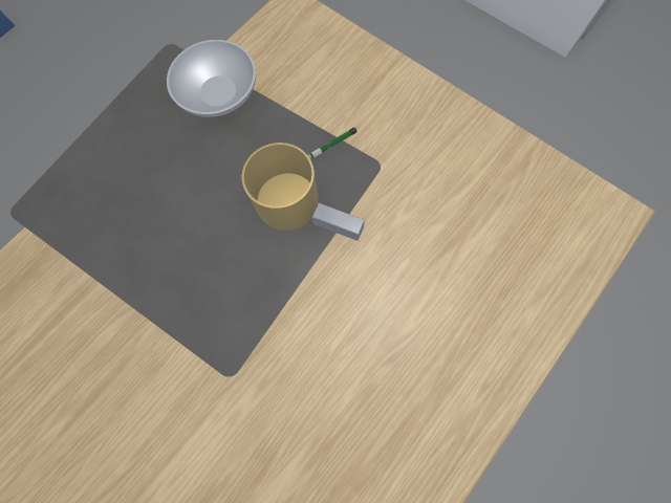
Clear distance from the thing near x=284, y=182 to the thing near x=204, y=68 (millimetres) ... 100
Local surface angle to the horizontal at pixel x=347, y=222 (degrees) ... 1
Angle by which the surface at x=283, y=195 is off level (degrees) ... 0
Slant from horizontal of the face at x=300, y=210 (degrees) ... 90
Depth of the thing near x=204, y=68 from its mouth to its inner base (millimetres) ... 31
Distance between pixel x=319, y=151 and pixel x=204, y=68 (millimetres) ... 218
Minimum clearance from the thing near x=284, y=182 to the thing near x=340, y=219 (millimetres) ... 4
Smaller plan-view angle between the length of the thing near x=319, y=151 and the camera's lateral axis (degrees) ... 33
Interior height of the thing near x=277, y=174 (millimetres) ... 72
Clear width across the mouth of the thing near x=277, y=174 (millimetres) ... 78
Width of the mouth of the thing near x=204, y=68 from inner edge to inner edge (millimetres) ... 117
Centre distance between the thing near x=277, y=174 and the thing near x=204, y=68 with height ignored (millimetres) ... 204
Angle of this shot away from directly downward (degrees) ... 17
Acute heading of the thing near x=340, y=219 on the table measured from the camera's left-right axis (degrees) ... 23
